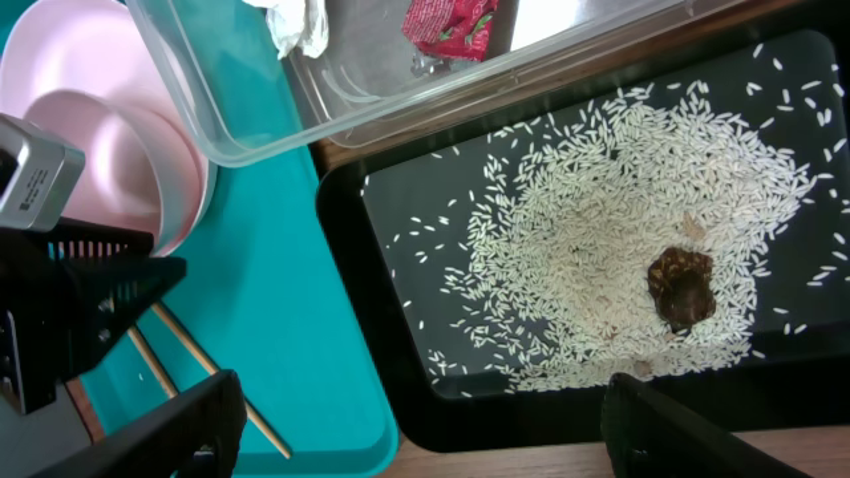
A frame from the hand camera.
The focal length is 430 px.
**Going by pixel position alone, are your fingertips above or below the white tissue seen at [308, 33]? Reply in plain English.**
The fingertips appear below the white tissue seen at [308, 33] in the picture.

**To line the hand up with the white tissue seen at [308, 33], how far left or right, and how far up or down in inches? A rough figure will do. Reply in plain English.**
Needs 3 inches left and 3 inches up to point at the white tissue seen at [308, 33].

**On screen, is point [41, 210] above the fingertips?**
Yes.

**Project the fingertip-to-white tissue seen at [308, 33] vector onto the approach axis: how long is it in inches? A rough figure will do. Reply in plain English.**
The white tissue seen at [308, 33]: 8 inches.

